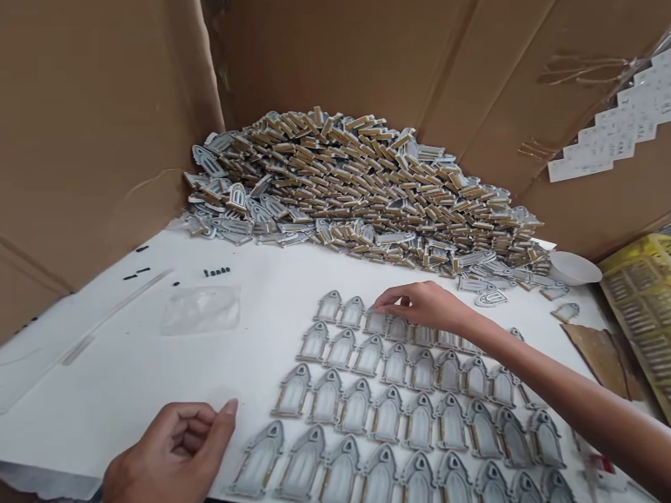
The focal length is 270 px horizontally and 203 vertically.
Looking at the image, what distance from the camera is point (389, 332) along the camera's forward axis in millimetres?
402

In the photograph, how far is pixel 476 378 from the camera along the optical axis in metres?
0.345

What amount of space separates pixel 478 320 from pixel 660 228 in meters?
0.496

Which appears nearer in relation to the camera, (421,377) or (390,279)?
(421,377)

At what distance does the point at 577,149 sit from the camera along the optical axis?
0.410 m

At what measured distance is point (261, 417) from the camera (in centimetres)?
30.0

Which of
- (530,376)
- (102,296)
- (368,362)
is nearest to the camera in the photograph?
(530,376)

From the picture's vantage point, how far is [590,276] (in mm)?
514

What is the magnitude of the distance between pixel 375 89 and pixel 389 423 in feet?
6.274

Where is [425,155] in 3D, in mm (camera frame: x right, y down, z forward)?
(163, -224, 486)

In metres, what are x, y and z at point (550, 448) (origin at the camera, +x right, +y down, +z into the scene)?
(0.262, 0.322, 0.274)

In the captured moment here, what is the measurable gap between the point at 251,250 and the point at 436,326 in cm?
37.3

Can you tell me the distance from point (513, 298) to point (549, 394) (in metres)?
0.300

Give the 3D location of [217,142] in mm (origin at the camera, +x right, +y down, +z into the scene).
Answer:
(-214, -268, 579)

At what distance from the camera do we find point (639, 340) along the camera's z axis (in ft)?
1.264

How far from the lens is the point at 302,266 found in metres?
0.510

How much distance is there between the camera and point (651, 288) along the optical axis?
404 mm

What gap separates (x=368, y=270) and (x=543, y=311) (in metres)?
0.360

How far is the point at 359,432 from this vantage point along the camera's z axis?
28.5 cm

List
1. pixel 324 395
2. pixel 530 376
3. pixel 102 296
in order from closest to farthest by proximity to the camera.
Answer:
pixel 530 376 → pixel 324 395 → pixel 102 296

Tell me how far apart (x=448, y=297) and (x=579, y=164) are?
1.288 ft

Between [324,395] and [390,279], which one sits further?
[390,279]

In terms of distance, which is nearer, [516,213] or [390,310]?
[390,310]
